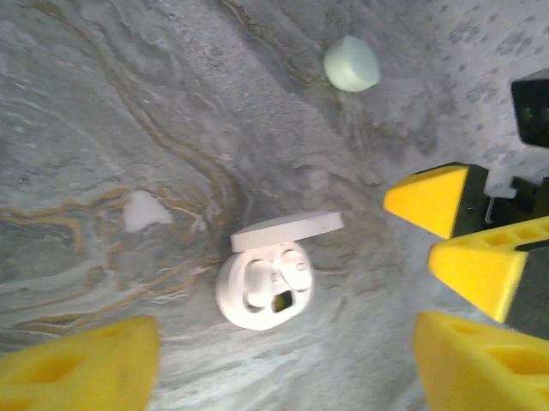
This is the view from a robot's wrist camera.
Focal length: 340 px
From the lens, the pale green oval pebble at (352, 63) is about 0.269 metres away.
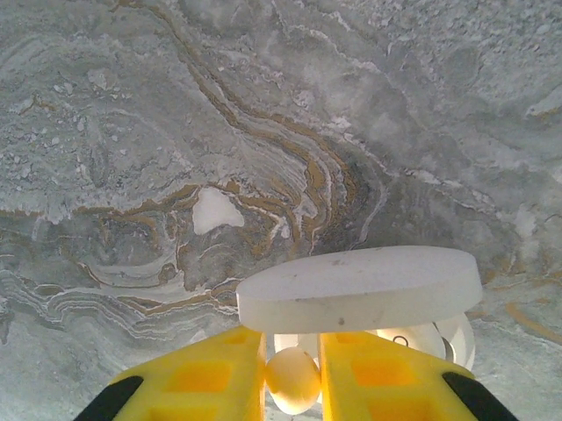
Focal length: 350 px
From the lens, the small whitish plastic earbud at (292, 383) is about 0.085 metres away.
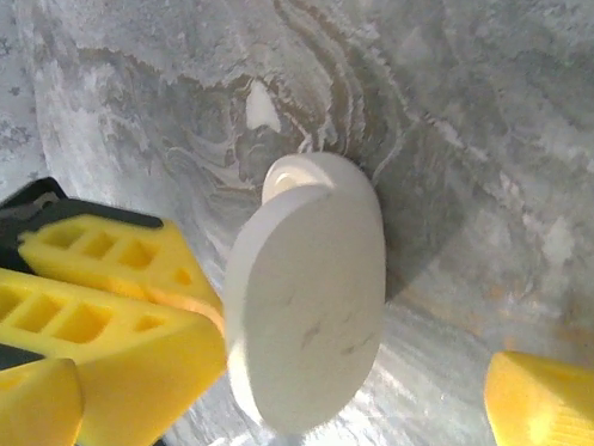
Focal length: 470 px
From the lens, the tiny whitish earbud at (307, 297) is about 0.098 metres away.
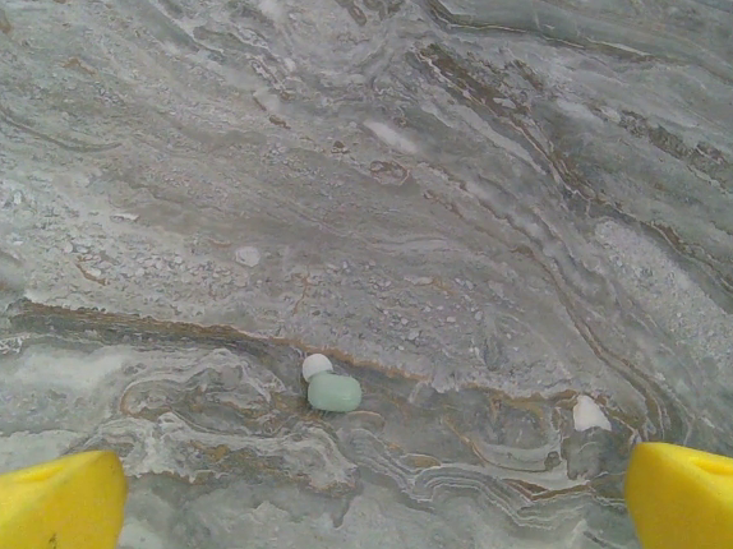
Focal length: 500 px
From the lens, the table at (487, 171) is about 0.297 metres away.
